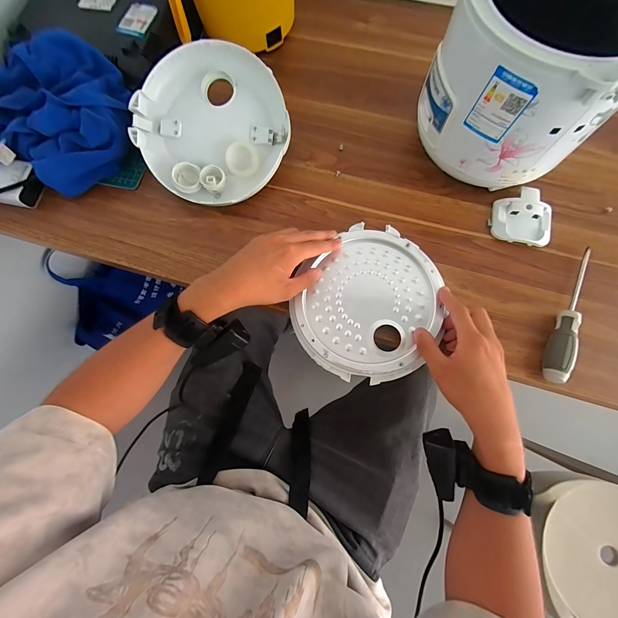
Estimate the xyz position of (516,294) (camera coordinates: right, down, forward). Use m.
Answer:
(0.271, -0.019, 0.379)

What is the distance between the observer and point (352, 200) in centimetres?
42.2

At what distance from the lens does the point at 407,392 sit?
524 mm

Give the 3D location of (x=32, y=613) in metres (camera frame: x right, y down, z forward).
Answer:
(-0.164, 0.181, 0.173)

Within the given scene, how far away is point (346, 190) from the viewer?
42.6 cm

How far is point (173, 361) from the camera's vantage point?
1.064 feet

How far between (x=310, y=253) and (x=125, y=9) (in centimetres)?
51.6

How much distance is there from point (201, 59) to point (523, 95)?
1.279 feet

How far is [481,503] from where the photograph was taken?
28.3 cm

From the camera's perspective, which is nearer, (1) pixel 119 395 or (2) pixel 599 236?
(1) pixel 119 395

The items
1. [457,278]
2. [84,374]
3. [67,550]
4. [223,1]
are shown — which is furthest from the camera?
[223,1]

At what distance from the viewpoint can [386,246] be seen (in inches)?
15.19

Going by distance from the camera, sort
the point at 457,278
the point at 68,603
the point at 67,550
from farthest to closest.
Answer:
1. the point at 457,278
2. the point at 67,550
3. the point at 68,603

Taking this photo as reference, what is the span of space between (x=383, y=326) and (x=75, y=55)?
57.4 cm

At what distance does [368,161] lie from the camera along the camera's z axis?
44.1cm

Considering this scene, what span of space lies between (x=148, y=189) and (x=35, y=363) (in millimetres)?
634

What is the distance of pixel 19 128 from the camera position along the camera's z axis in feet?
1.347

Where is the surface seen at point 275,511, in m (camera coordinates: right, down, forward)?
(-0.043, 0.256, 0.368)

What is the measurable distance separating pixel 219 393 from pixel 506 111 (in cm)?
56.1

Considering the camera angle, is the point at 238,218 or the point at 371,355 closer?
the point at 371,355

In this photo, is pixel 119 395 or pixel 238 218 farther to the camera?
pixel 238 218

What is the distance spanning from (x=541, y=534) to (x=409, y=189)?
673 millimetres

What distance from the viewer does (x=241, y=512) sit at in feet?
1.115
